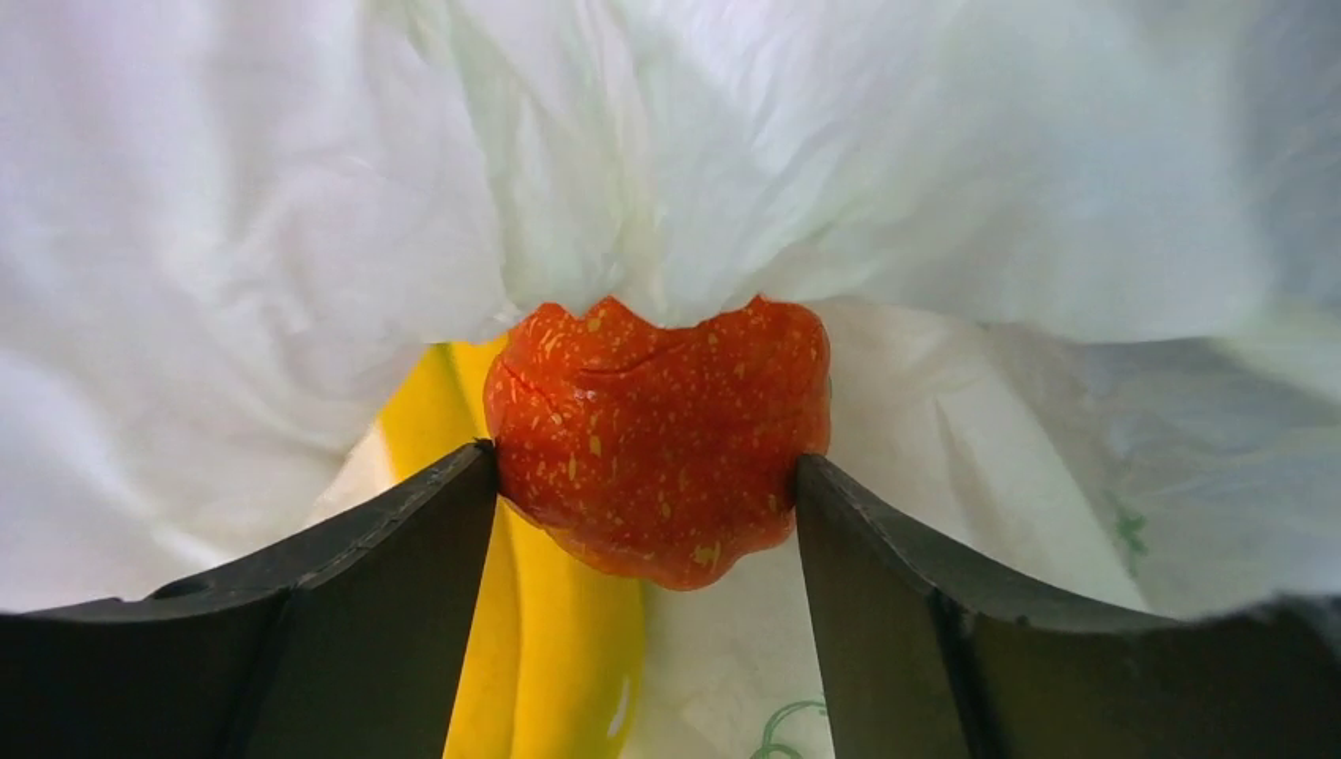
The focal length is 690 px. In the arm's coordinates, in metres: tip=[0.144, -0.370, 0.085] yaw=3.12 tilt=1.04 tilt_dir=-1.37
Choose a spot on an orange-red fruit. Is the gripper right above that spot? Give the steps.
Orange-red fruit: pixel (653, 422)
Where the gripper would land: (643, 465)
Error right in the image ≈ 0.014 m
Error up in the image ≈ 0.007 m
Image right, in the arm's axes = (cos(yaw), sin(yaw)) = (cos(3.12), sin(3.12)) = (-1.000, 0.022)
Image up, in the arm's axes = (-sin(yaw), cos(yaw)) = (-0.022, -1.000)
Move = error right × image right + error up × image up = 0.014 × (-1.000, 0.022) + 0.007 × (-0.022, -1.000) = (-0.014, -0.007) m
Goal = tip + move = (0.144, -0.370) + (-0.014, -0.007) = (0.130, -0.377) m
Distance to move = √((-0.014)² + (-0.007)²) = 0.016 m
Lined up (within 0.02 m)? 0.016 < 0.02, so yes
